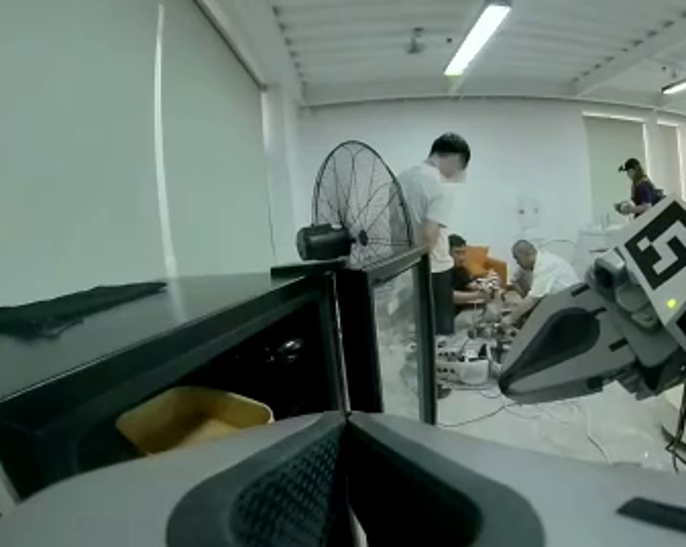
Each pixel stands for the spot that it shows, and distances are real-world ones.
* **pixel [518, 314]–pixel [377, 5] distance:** 3.02 m
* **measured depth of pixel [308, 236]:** 1.15 m
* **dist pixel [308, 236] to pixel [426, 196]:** 0.70 m
